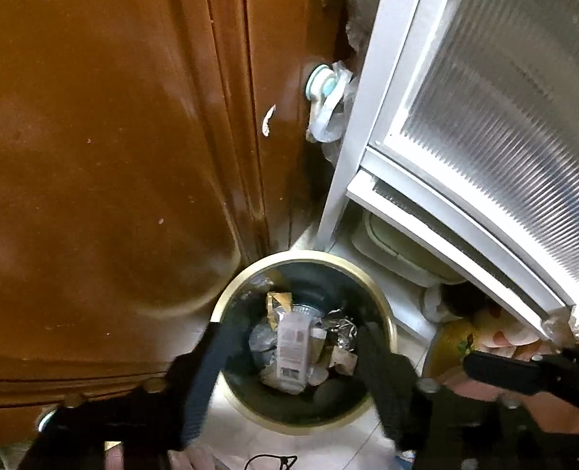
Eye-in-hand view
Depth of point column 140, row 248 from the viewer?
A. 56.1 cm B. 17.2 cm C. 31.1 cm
B.
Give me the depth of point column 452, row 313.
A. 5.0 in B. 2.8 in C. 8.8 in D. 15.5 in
D.
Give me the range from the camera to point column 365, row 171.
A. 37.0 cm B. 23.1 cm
B.
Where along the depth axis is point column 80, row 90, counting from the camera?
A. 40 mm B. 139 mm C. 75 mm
C.
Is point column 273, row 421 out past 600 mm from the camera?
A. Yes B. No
B.
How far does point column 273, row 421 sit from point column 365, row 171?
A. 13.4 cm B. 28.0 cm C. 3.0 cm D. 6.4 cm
B.
